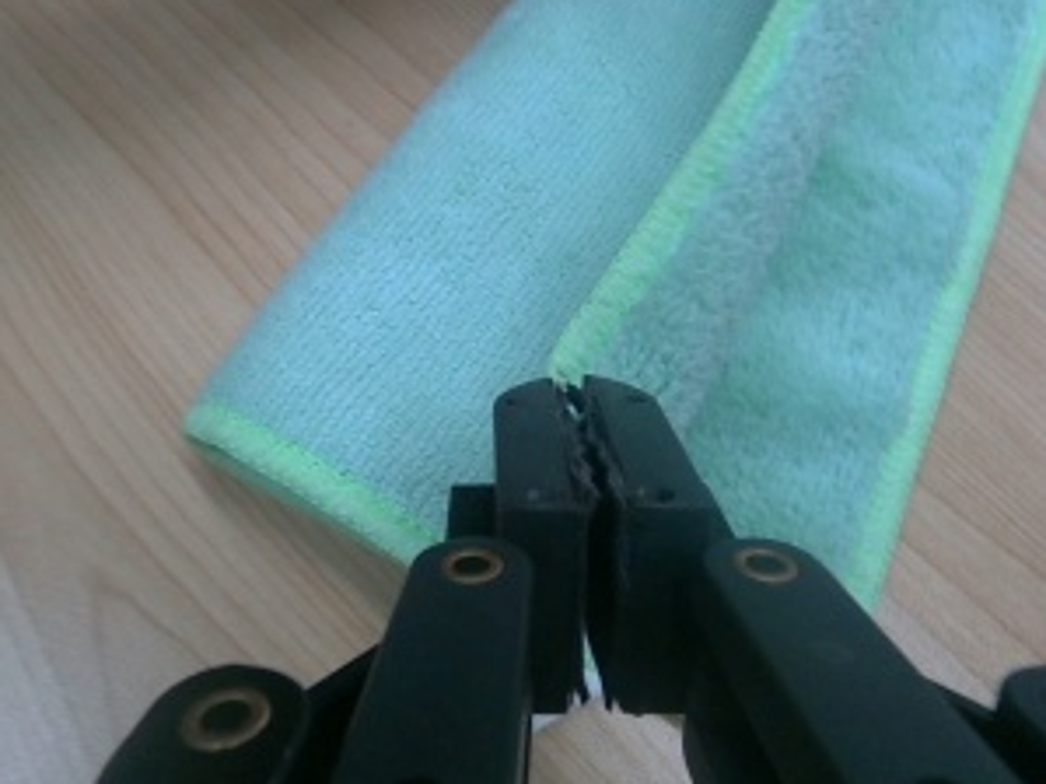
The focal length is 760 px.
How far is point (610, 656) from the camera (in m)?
0.076
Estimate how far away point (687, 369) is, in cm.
14.4
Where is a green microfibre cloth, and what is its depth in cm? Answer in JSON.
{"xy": [676, 204], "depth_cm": 15.4}
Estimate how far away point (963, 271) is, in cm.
16.8
